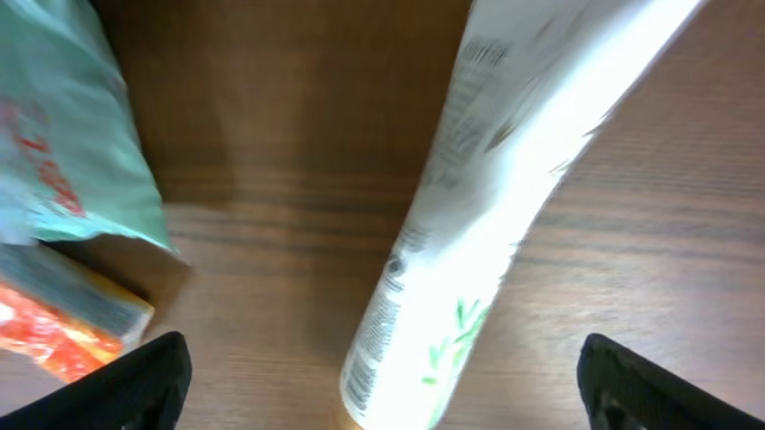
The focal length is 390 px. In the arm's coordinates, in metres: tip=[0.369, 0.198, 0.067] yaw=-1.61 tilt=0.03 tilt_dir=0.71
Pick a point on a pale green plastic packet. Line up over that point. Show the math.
Pale green plastic packet: pixel (69, 151)
Going straight down, the gripper lands at: (383, 221)
Offset right in the image ≈ -0.102 m
Offset up in the image ≈ 0.039 m
Image right, in the arm's axes = (cos(yaw), sin(yaw)) = (cos(-1.61), sin(-1.61)) = (-0.039, -0.999)
Image up, in the arm's axes = (-sin(yaw), cos(yaw)) = (0.999, -0.039)
Move = offset right × image right + offset up × image up = -0.102 × (-0.039, -0.999) + 0.039 × (0.999, -0.039) = (0.043, 0.100) m
New position = tip + move = (0.369, 0.198) + (0.043, 0.100) = (0.412, 0.298) m
Distance to move = √(0.043² + 0.100²) = 0.109 m
Lined up before moving (within 0.02 m)? 0.109 ≥ 0.02, so no
